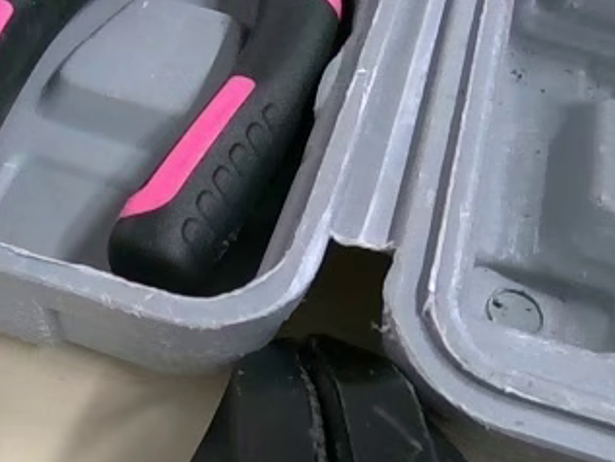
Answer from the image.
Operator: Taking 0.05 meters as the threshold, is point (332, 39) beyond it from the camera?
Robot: yes
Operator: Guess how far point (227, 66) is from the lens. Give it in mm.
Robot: Depth: 121 millimeters.
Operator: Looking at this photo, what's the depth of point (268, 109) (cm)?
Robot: I'd say 10.4 centimeters.
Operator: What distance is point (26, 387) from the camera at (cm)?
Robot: Close to 9.8 centimeters.
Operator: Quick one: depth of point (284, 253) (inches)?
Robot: Point (284, 253) sits about 3.2 inches away.
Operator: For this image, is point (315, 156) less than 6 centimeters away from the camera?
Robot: no
